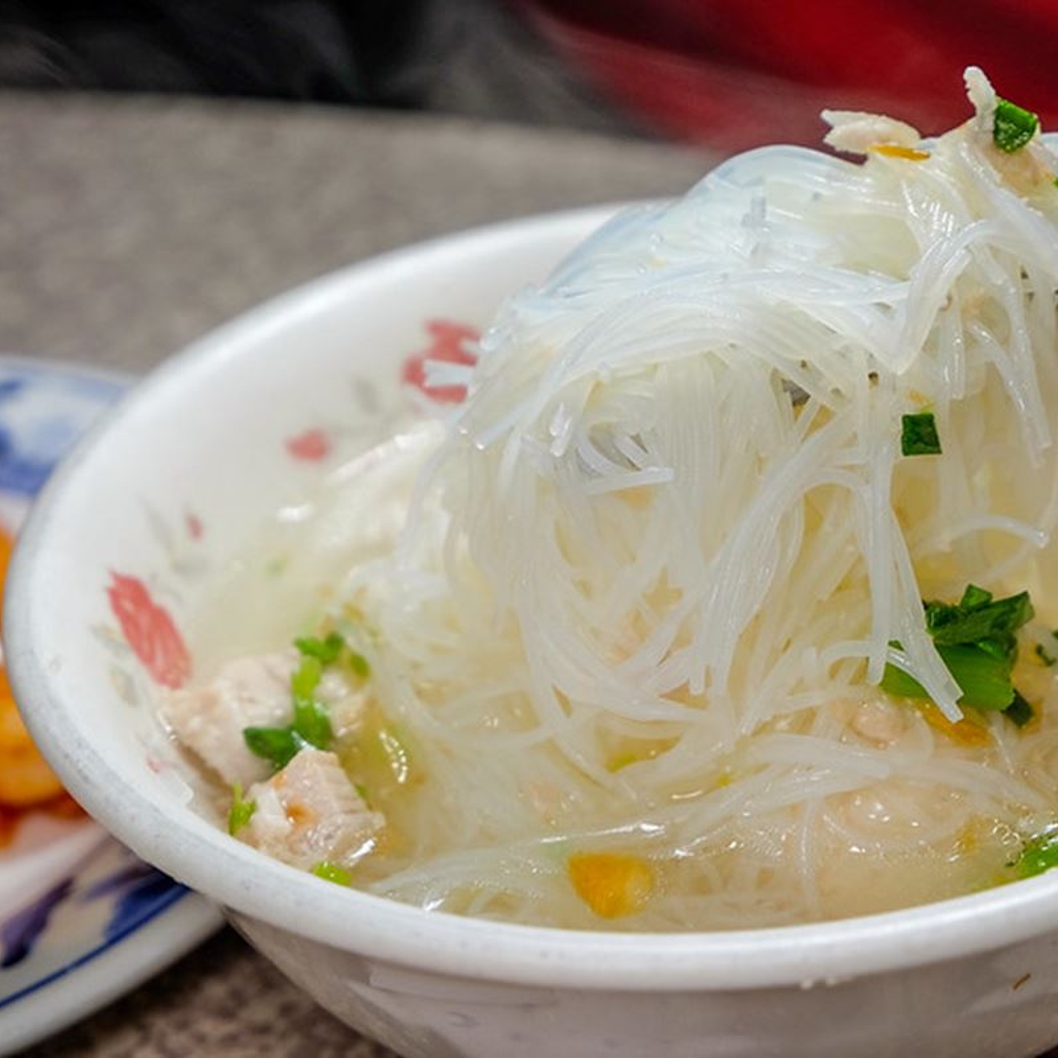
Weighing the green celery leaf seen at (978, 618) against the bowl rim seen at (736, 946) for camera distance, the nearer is the bowl rim.
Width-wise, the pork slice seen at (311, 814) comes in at 17 mm.
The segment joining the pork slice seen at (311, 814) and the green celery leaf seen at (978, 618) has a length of 88 mm.
